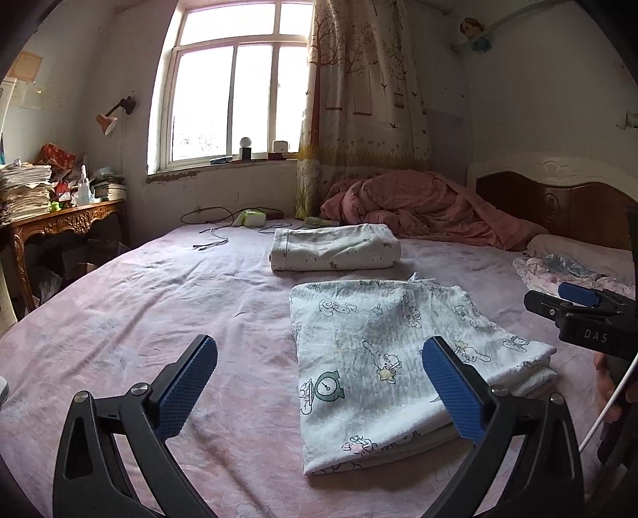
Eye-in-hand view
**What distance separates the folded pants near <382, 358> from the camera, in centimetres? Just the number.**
22.8

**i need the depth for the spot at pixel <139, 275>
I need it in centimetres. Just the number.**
48.8

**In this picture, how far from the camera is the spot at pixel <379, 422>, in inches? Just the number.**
6.1

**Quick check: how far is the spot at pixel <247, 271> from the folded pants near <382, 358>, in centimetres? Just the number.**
39.8

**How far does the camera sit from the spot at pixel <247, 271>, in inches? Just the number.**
21.5

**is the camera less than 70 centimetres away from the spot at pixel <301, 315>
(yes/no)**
Yes.

